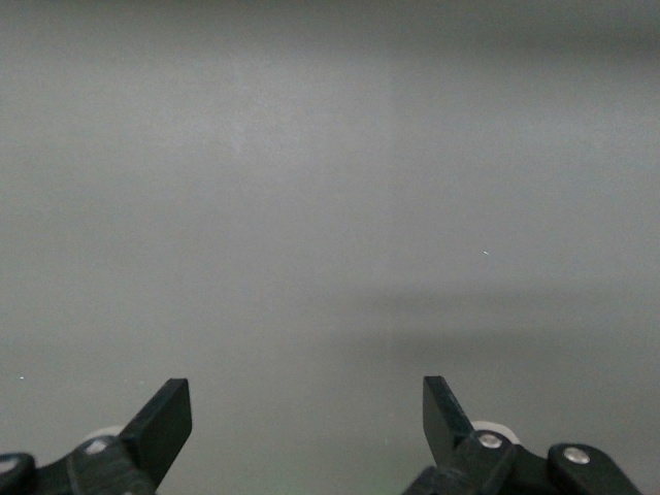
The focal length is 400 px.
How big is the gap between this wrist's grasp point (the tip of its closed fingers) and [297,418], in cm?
49.4

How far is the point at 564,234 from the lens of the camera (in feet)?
1.857

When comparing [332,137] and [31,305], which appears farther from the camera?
[31,305]

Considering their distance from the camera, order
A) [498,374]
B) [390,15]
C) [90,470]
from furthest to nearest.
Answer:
[498,374]
[390,15]
[90,470]

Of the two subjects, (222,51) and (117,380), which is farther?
(117,380)

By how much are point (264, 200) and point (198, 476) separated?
45.5 centimetres

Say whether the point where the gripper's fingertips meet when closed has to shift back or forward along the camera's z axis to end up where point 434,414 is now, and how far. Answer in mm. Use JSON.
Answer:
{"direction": "back", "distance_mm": 31}

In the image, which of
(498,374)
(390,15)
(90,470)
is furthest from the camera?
(498,374)

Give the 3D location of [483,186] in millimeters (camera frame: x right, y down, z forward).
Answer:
(210, -92, 558)

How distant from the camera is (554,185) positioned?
556 mm

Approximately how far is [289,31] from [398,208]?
0.921ft

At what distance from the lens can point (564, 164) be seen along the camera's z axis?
551mm

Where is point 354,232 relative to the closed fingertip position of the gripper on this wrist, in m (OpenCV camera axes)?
(0.040, -0.090, 0.407)

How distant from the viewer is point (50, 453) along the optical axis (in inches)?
24.95

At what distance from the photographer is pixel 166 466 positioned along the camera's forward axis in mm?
127

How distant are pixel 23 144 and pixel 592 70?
0.792 meters

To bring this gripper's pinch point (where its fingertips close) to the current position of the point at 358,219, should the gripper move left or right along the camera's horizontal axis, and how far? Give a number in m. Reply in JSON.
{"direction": "right", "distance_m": 0.046}

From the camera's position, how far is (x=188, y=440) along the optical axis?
2.056 feet

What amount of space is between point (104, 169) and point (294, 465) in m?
0.530

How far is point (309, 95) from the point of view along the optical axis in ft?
1.784

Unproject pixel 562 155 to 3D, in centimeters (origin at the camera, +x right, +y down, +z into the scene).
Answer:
(31.8, -13.4, 54.9)

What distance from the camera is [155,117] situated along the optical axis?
551 millimetres

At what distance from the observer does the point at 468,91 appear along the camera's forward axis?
0.539m

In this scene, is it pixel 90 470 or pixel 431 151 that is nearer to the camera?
pixel 90 470

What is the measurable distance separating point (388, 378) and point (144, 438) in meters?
0.526

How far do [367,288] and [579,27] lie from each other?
0.449 meters

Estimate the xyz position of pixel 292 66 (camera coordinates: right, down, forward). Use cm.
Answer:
(-5.5, -25.1, 53.8)
